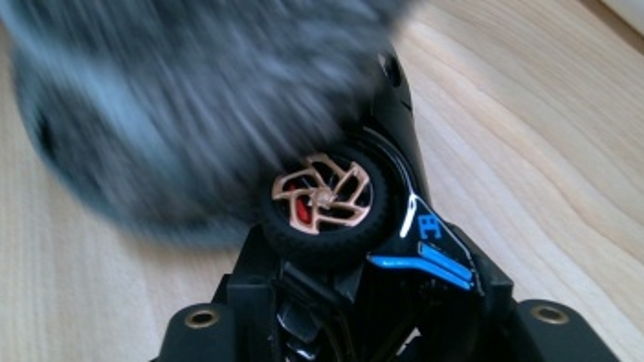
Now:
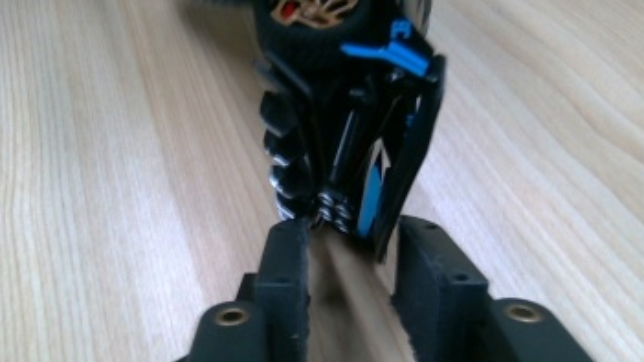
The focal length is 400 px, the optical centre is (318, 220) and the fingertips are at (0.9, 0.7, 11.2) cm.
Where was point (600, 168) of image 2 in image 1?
[590, 263]
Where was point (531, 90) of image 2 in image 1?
[518, 177]
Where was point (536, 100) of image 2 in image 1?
[523, 187]
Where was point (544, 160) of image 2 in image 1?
[532, 256]
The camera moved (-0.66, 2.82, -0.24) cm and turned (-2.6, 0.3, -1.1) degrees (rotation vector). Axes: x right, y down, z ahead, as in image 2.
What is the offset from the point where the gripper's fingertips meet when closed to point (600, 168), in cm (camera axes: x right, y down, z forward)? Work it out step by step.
Same point in image 1: (590, 263)
Lens distortion: small
Corrected for the turn = (590, 263) rotated by (2.6, -0.3, 1.1) degrees = (585, 250)
Parallax in y = 250 − 168 = 82 px
Pixels from centre = 250 − 220 = 30 px
Depth = (focal length × move down − pixels from centre × move ahead) ÷ parallax = (400 × 2.82 − 30 × (-0.24)) ÷ 82 = (1128 − (-7.2)) ÷ 82 = 1135.2 ÷ 82 = 13.8 cm
Right of the camera = (x − centre x) × depth ÷ focal length = (600 − 318) × 13.8 ÷ 400 = 9.7 cm
Down from the camera = (y − centre y) × depth ÷ focal length = (168 − 220) × 13.8 ÷ 400 = -1.8 cm
Offset = (right, down, depth) − fingertips = (9.7, -1.8, 13.8) − (0.9, 0.7, 11.2) = (8.8, -2.5, 2.6) cm
Between the fingers? no
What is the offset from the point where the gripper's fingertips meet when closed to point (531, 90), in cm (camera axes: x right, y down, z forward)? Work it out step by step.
Same point in image 1: (518, 177)
Lens distortion: small
Corrected for the turn = (518, 177) rotated by (2.6, -0.3, 1.1) degrees = (517, 163)
Parallax in y = 163 − 90 = 73 px
Pixels from centre = 163 − 220 = -57 px
Depth = (focal length × move down − pixels from centre × move ahead) ÷ parallax = (400 × 2.82 − (-57) × (-0.24)) ÷ 73 = (1128 − 13.68) ÷ 73 = 1114.32 ÷ 73 = 15.3 cm
Right of the camera = (x − centre x) × depth ÷ focal length = (531 − 318) × 15.3 ÷ 400 = 8.1 cm
Down from the camera = (y − centre y) × depth ÷ focal length = (90 − 220) × 15.3 ÷ 400 = -5.0 cm
Offset = (right, down, depth) − fingertips = (8.1, -5.0, 15.3) − (0.9, 0.7, 11.2) = (7.2, -5.7, 4.1) cm
Between the fingers? no
